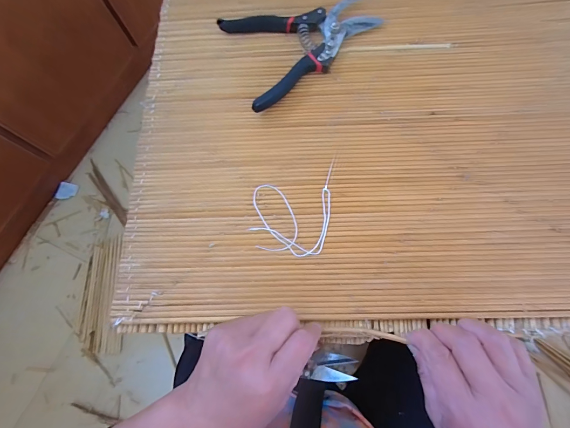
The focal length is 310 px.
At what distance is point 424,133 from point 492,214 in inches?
4.27

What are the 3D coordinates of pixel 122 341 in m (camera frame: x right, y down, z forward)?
(-0.363, 0.287, 0.708)

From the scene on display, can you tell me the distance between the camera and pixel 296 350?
23.0 centimetres

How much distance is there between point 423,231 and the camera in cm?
29.6

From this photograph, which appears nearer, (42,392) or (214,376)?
(214,376)

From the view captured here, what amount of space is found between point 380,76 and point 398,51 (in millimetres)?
43

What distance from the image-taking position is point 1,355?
0.711 meters

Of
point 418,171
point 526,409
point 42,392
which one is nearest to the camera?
point 526,409

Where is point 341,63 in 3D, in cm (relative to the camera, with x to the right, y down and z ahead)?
(6.9, -18.2, 36.6)

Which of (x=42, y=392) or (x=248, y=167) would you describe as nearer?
(x=248, y=167)

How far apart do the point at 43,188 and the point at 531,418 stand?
985 millimetres

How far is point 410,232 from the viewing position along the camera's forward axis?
0.297 metres

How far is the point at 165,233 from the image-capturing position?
0.321 metres

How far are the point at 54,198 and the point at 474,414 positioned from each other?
38.37 inches

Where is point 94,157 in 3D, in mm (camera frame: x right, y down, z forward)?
(-526, -155, 866)

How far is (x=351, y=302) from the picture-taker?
0.283m

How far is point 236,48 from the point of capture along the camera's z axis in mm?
393

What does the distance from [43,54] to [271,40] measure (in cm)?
65.0

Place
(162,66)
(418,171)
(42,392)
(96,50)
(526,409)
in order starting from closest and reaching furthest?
(526,409)
(418,171)
(162,66)
(42,392)
(96,50)

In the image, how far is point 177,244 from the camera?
12.48 inches

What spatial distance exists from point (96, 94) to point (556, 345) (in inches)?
48.95

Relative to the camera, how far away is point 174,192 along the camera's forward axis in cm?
33.8

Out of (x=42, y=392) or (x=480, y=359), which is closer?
(x=480, y=359)
